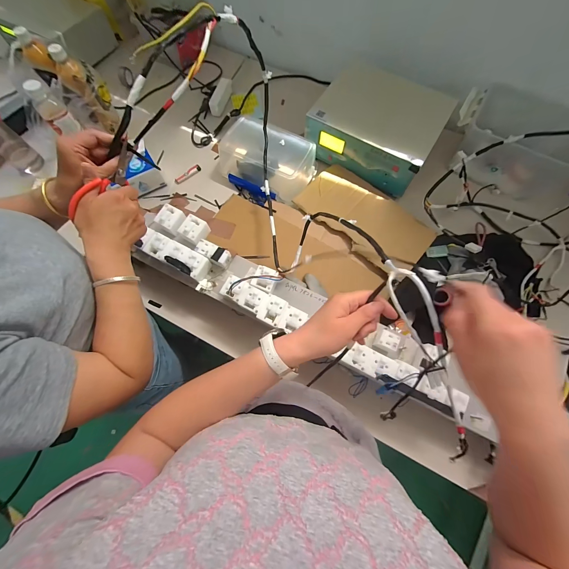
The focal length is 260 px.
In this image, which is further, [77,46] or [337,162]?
[77,46]

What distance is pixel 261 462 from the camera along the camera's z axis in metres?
0.249

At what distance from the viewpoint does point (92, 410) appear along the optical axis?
1.093 ft

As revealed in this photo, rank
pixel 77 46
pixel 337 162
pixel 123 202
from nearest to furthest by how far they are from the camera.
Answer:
pixel 123 202 < pixel 337 162 < pixel 77 46

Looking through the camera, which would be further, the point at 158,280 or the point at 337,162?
the point at 337,162

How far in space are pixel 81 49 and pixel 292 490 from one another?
130.9 centimetres

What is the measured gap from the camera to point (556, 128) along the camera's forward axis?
2.308 feet

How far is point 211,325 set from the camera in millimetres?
655

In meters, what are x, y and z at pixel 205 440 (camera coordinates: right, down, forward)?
(-0.079, 0.157, 0.264)

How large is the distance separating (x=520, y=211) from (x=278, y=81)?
0.808 meters

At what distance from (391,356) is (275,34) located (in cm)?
103.4

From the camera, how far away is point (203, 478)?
8.90 inches

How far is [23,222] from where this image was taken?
0.392 meters

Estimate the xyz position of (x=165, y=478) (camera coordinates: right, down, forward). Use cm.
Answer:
(-9.9, 16.1, 21.8)

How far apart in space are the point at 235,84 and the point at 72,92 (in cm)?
45.7

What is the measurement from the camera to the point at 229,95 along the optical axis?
856 millimetres

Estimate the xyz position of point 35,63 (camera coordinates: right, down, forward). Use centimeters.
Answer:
(-63.2, -56.1, 66.7)

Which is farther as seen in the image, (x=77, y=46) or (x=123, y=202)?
(x=77, y=46)

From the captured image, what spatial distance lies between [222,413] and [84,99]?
2.849ft

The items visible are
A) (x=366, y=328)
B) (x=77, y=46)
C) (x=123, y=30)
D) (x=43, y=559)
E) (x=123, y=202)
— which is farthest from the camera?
(x=123, y=30)

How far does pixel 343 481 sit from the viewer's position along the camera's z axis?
25.0 centimetres

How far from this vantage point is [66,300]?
34.8 cm

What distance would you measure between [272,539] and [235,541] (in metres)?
0.029
